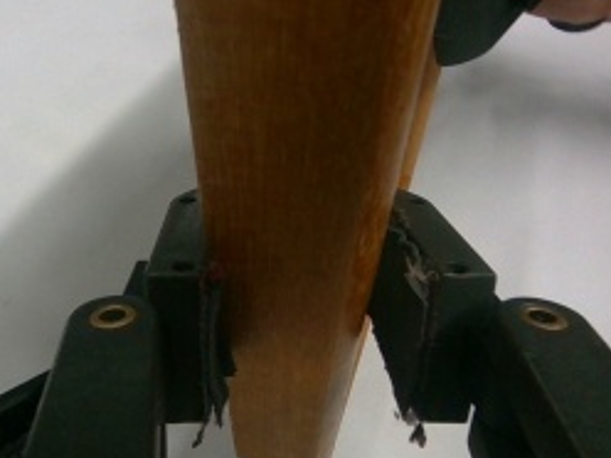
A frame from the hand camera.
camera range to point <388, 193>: 70 mm
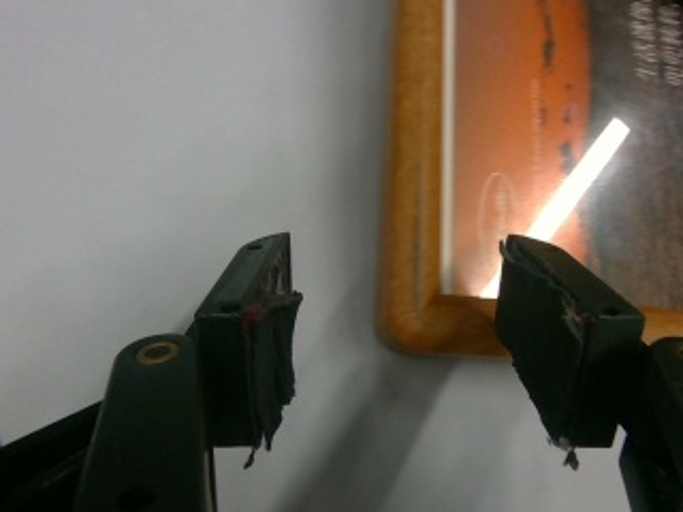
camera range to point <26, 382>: 116 mm
